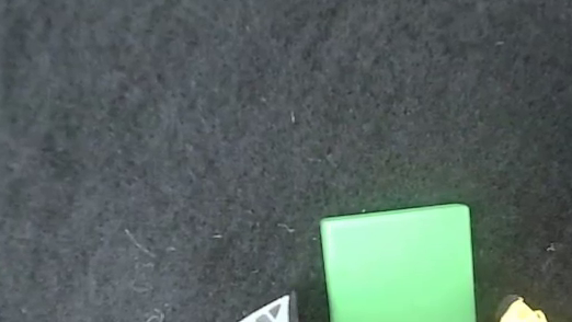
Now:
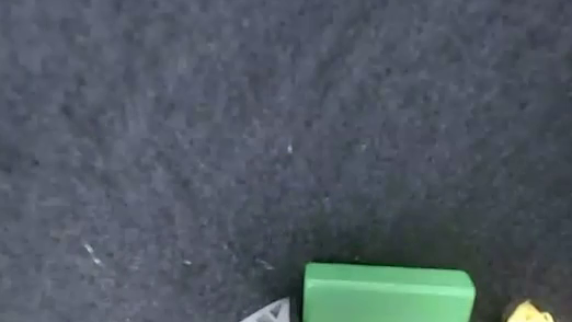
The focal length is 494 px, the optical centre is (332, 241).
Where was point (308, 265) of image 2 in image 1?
[323, 219]
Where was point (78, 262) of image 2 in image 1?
[120, 252]
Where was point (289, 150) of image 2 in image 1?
[293, 120]
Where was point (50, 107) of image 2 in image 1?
[98, 114]
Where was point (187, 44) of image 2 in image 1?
[205, 48]
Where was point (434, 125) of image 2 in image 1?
[403, 82]
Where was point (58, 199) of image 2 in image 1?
[103, 194]
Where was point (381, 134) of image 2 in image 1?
[364, 95]
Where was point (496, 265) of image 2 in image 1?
[484, 196]
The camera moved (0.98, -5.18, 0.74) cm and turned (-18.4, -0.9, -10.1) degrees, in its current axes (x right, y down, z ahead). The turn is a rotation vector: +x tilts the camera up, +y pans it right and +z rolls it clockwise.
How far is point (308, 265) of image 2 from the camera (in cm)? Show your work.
In image 1: (323, 219)
Lens distortion: small
With the camera's turn undone = (323, 219) rotated by (18.4, 0.9, 10.1) degrees = (349, 52)
Parallax in y = 52 − 265 = -213 px
Pixels from centre = 52 − 241 = -189 px
Depth = (focal length × move down − pixels from centre × move ahead) / parallax = (494 × (-5.18) − (-189) × 0.74) / (-213) = (-2558.92 − (-139.86)) / (-213) = -2419.06 / (-213) = 11.4 cm
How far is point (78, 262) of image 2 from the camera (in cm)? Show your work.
In image 1: (120, 252)
Lens distortion: small
With the camera's turn undone = (120, 252) rotated by (18.4, 0.9, 10.1) degrees = (133, 50)
Parallax in y = 50 − 262 = -212 px
Pixels from centre = 50 − 241 = -191 px
Depth = (focal length × move down − pixels from centre × move ahead) / parallax = (494 × (-5.18) − (-191) × 0.74) / (-212) = (-2558.92 − (-141.34)) / (-212) = -2417.58 / (-212) = 11.4 cm
